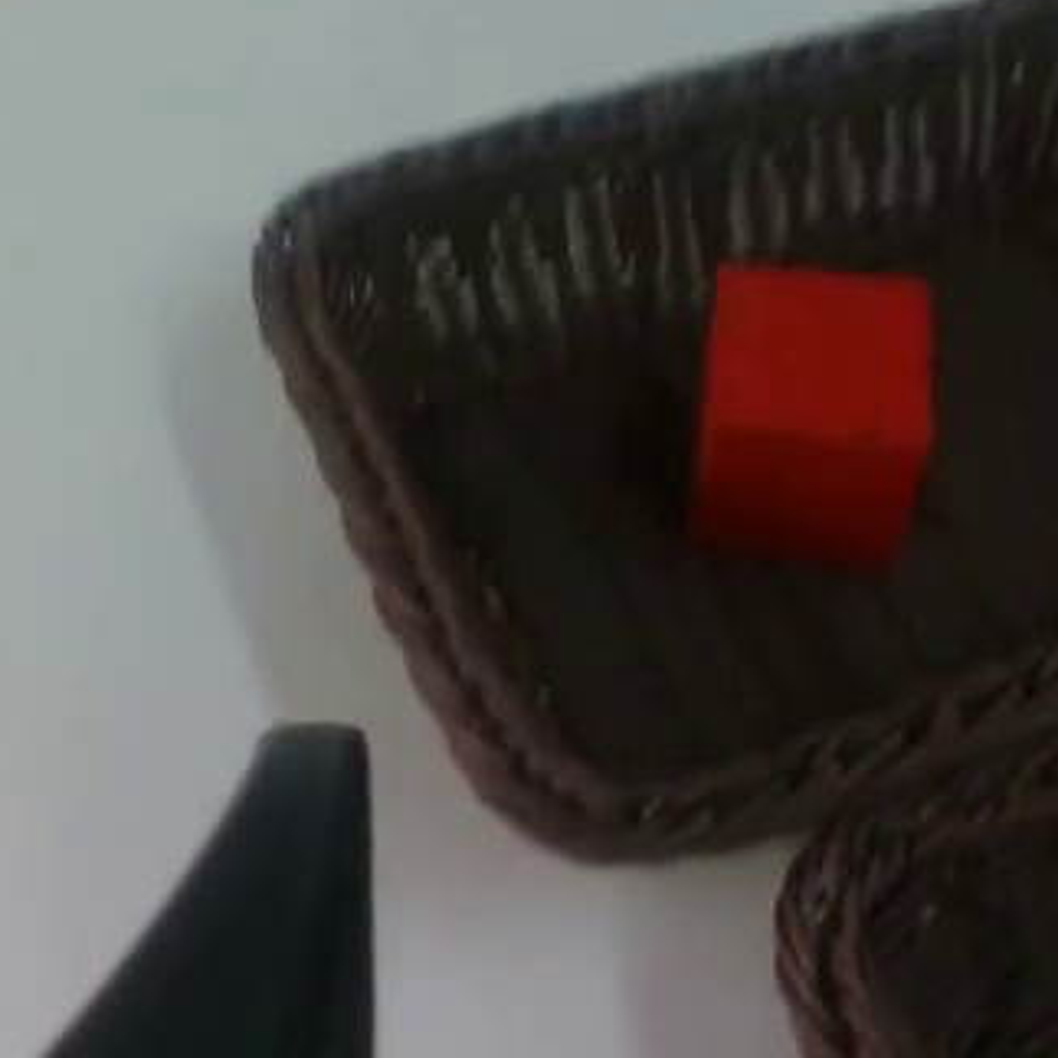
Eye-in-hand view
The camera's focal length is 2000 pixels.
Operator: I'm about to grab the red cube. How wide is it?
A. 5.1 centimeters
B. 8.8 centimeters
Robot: A
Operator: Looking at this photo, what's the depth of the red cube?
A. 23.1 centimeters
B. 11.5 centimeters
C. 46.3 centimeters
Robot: C
